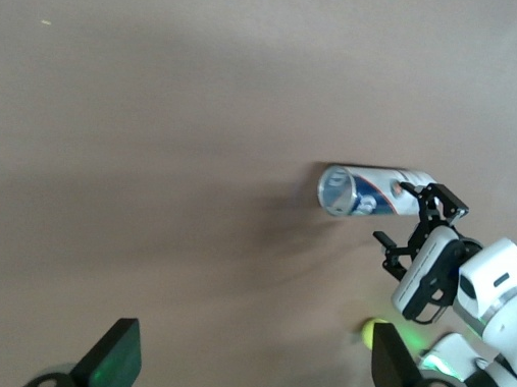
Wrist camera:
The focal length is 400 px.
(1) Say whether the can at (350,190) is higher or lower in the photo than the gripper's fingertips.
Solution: In the photo, the can at (350,190) appears higher than the gripper's fingertips.
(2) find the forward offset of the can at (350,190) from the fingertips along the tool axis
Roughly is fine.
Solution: 16 in in the pointing direction.
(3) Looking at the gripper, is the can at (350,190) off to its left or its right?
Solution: It's right for the can at (350,190).
